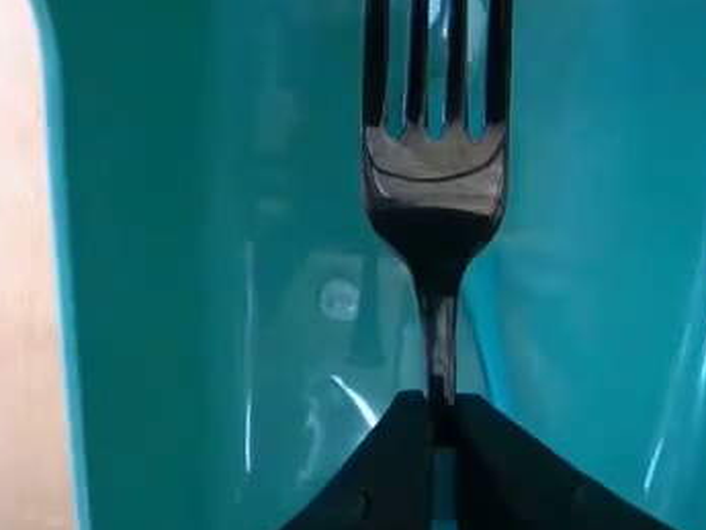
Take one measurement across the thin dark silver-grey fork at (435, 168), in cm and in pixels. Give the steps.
Actual span ≈ 2.3 cm
Opposite edges: (363, 167), (506, 170)
Span in the image = sqrt((506 - 363)^2 + (170 - 167)^2) = 143 px
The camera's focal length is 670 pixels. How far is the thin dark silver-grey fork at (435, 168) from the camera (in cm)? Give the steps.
Depth = focal length * actual span / span in the image = 670 * 2.3 / 143 = 10.8 cm
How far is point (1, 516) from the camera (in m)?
0.209
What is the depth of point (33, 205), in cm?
18.0
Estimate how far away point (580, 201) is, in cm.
19.1
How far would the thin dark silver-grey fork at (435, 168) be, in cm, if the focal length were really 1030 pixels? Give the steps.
Depth = focal length * actual span / span in the image = 1030 * 2.3 / 143 = 16.6 cm
